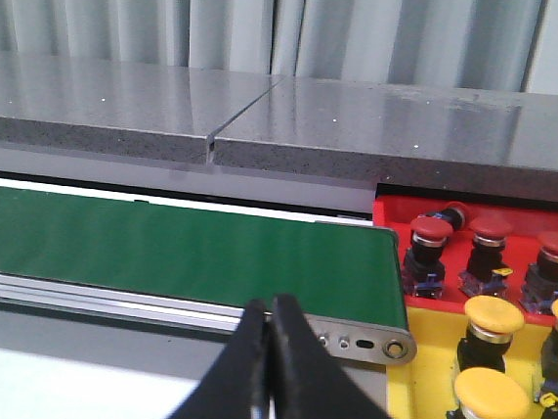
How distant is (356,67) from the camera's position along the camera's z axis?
1224mm

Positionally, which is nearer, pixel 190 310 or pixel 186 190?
pixel 190 310

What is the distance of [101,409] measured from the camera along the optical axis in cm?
33.5

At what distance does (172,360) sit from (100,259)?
9.8 centimetres

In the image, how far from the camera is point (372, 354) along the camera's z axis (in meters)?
0.33

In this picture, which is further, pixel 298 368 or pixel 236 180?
pixel 236 180

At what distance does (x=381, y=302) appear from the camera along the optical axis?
351mm

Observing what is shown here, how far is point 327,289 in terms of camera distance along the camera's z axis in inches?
14.25

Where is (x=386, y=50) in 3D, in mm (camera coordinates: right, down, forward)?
(259, -383, 1169)

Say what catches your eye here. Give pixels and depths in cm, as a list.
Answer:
- green belt (152,249): 40.0 cm
- yellow tray (417,380): 37.8 cm
- red tray (397,214): 63.6 cm

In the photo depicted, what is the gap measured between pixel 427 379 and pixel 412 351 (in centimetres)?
7.2

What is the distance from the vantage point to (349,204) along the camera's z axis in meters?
0.65

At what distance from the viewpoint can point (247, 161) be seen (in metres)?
0.63

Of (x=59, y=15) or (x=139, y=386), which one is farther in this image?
(x=59, y=15)

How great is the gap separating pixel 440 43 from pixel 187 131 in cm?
78.5

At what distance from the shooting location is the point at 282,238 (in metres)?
0.43

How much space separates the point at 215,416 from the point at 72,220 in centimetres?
41.5

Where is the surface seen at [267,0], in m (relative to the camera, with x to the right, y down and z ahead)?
(-0.028, -0.497, 1.147)
